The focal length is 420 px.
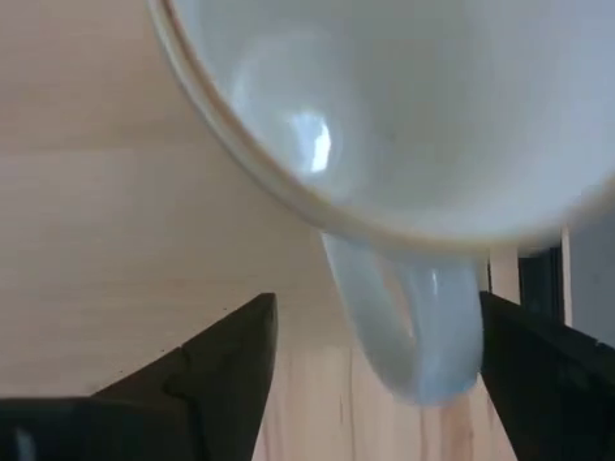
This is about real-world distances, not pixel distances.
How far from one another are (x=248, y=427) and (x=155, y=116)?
127mm

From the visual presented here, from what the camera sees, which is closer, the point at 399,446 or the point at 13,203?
the point at 13,203

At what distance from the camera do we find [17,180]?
0.524 feet

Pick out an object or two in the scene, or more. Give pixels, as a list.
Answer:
- white mug (437, 115)

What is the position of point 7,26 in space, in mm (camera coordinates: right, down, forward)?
(-108, -73, 158)

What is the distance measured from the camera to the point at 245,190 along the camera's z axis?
176 mm

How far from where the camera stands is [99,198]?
0.165 m

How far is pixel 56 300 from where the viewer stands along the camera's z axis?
16.3 centimetres

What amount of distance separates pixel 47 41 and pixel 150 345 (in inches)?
4.74

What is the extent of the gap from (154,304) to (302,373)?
0.628 feet

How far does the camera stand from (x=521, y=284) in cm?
36.7

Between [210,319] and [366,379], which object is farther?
[366,379]

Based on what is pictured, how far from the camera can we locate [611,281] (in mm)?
1388

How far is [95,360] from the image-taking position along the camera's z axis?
0.166m

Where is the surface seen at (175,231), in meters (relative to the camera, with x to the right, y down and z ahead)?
(-0.052, 0.000, 0.171)

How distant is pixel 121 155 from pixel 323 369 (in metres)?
0.235

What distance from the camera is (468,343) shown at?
0.097 metres

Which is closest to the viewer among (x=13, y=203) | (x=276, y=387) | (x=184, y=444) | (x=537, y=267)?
(x=184, y=444)
